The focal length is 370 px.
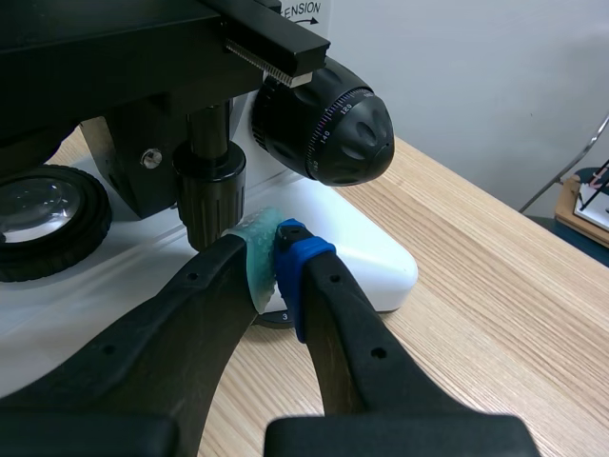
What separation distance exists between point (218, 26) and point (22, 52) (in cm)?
4.5

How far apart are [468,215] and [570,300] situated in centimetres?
10.5

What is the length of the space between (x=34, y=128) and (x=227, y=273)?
0.180 ft

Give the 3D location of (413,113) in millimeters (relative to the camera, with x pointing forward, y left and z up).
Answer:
(1082, -300, 329)

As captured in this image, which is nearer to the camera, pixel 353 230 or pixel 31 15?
pixel 31 15

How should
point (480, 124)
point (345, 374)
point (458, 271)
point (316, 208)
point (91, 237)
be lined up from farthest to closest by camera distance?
point (480, 124), point (458, 271), point (316, 208), point (91, 237), point (345, 374)

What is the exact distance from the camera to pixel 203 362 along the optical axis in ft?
0.290

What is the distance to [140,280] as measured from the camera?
0.580ft

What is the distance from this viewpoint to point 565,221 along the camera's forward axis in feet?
2.680

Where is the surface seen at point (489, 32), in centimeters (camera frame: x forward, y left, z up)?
(91.1, -44.4, 48.0)

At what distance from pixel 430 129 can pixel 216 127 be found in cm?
109.6

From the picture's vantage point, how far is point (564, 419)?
0.225 meters

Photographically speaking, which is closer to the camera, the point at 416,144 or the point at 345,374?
the point at 345,374

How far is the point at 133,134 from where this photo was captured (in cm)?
15.4

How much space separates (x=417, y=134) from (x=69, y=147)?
99.5 centimetres

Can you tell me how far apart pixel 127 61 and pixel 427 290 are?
24.6cm

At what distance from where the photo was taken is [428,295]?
0.898 ft

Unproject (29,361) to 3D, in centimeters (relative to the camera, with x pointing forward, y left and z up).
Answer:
(16.3, 12.5, -6.0)

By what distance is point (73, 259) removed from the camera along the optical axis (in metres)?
0.163

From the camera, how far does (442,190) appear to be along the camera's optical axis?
0.362m

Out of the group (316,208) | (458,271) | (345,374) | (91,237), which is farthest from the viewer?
(458,271)

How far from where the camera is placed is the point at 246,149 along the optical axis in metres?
0.192

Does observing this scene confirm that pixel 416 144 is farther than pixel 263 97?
Yes
